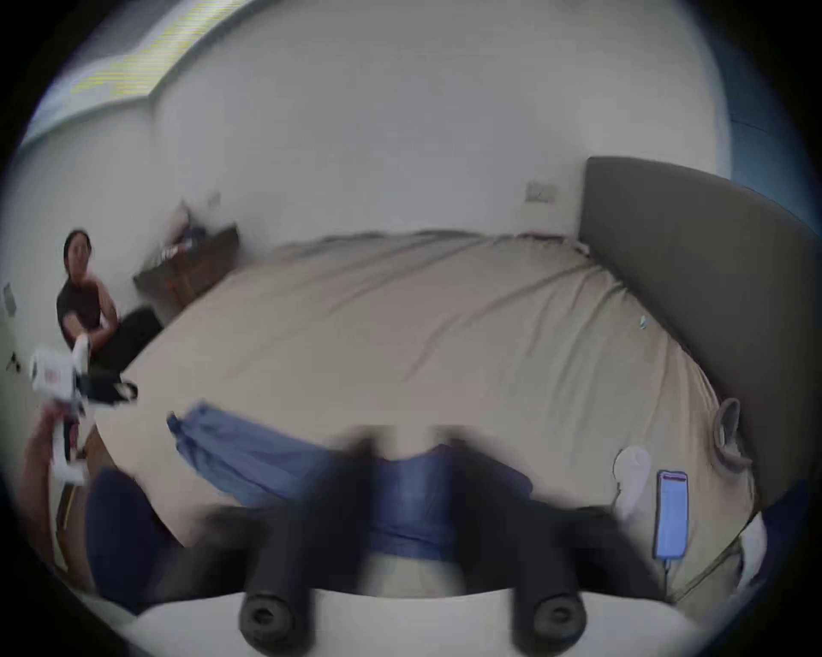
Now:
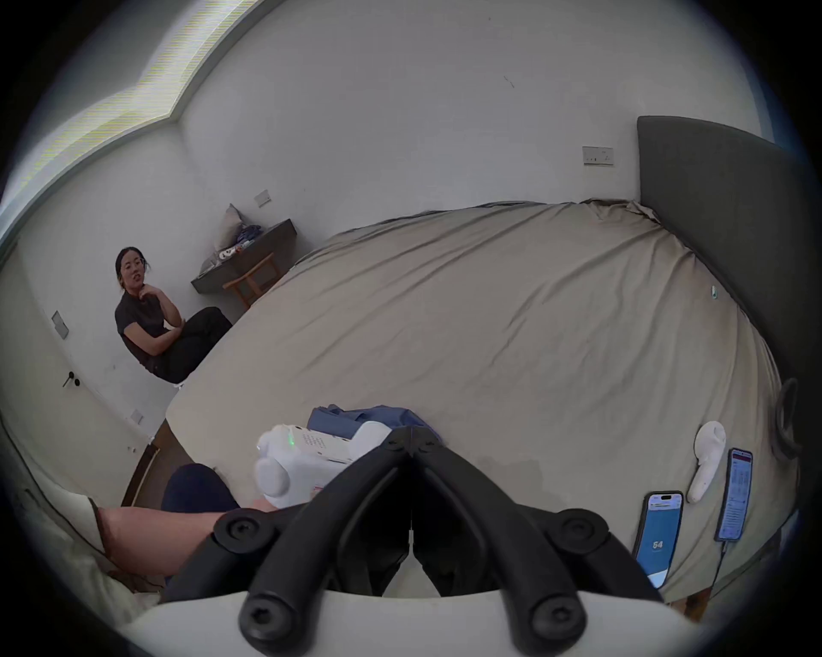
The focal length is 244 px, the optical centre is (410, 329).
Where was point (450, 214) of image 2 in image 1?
[387, 239]
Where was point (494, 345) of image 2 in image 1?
[406, 367]
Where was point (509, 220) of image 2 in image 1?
[442, 249]
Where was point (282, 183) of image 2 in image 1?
[233, 187]
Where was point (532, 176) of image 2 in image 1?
[472, 208]
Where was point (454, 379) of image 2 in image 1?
[364, 397]
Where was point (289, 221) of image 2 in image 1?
[234, 226]
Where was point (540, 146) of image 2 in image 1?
[484, 180]
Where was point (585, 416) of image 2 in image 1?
[492, 438]
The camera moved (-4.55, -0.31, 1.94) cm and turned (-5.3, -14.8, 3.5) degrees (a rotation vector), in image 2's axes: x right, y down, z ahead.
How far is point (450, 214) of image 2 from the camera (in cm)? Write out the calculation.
Same point in image 1: (387, 239)
Lens distortion: too large to triangulate
Estimated depth ~ 119.4 cm
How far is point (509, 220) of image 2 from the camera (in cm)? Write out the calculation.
Same point in image 1: (442, 249)
Lens distortion: too large to triangulate
Estimated depth ~ 93.4 cm
